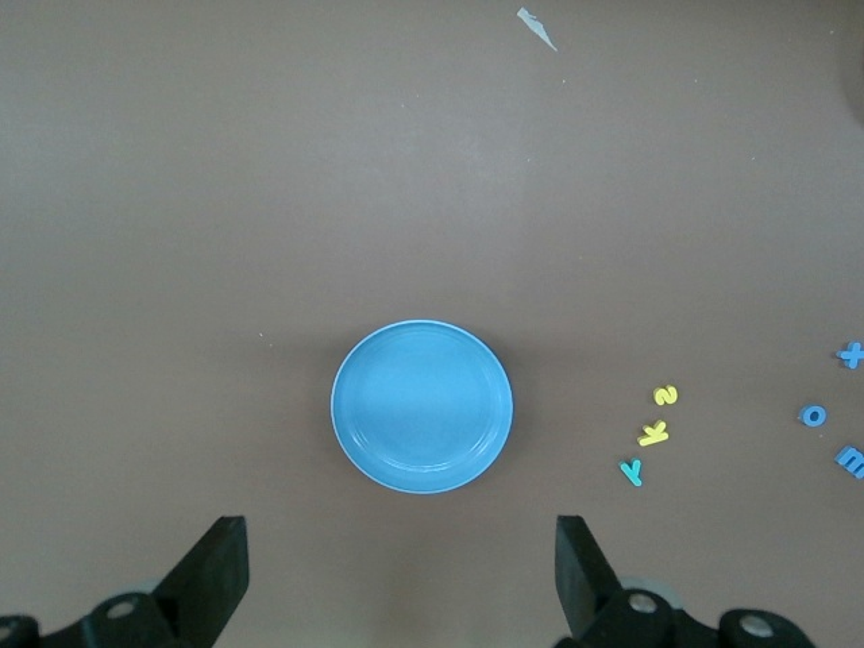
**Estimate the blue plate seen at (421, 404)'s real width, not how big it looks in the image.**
approximately 19.7 centimeters

